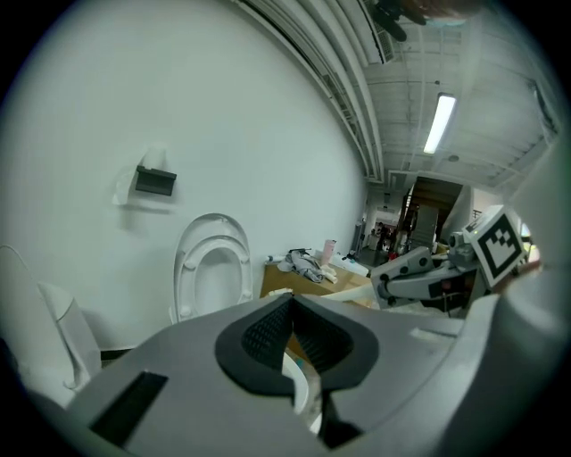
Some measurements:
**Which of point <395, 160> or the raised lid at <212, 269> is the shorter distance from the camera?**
The raised lid at <212, 269>.

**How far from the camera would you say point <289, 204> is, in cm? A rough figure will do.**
117 centimeters.

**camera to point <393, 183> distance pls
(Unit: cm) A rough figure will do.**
341 centimeters.

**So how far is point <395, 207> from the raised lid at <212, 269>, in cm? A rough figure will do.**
564 centimeters.

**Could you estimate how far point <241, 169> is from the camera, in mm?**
770 millimeters.

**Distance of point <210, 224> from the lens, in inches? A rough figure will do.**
21 inches.

